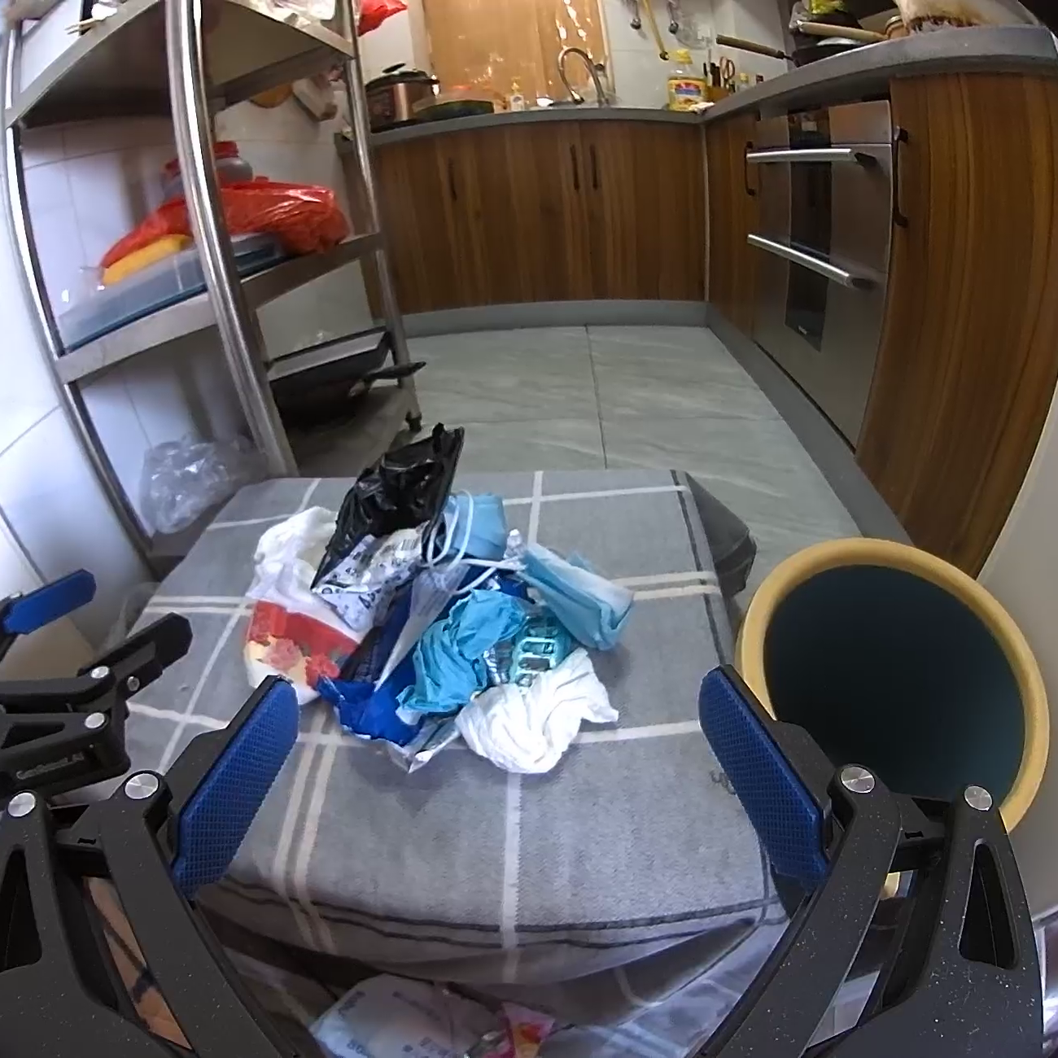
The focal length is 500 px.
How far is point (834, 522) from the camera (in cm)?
73.2
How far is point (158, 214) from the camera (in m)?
0.418
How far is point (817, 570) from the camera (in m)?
0.319
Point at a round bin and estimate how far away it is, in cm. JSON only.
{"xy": [867, 644], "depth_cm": 34.7}
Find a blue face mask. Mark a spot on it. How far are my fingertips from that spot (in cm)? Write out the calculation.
Where the fingertips would meet: pixel (506, 677), depth ≈ 12.9 cm
Blue face mask: pixel (592, 608), depth ≈ 30.0 cm
Ahead = object depth − fingertip depth = 30.0 − 12.9 = 17.1 cm
Right of the fingertips ≈ 5.4 cm
Down from the fingertips ≈ 0.6 cm
Distance = √(ahead² + right² + down²) = √(17.1² + 5.4² + 0.6²) = 17.9 cm
